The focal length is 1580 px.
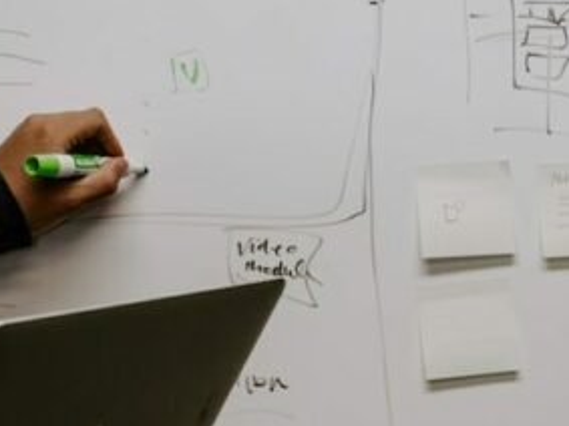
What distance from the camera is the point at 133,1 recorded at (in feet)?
5.19

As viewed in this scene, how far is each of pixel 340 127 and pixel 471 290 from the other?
8.0 inches

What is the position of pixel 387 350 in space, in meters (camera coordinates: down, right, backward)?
(0.14, 0.10, -1.56)

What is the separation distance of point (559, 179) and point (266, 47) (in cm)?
32

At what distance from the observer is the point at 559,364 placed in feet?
5.05

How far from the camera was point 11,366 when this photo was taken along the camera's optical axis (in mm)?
876

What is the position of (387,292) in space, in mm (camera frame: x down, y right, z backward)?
(78, 101, -1556)

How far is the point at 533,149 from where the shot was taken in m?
1.54

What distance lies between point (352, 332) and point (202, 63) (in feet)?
1.01

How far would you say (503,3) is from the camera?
1.54 meters

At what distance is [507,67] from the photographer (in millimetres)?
1541

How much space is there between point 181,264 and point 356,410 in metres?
0.23

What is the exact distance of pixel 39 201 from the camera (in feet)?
5.06

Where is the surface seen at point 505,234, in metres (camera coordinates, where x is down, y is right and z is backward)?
(0.02, 0.21, -1.54)

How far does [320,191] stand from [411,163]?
0.09 m

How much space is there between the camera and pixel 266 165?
5.14 feet

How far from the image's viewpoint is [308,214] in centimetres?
156

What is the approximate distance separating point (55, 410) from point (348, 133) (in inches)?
26.2
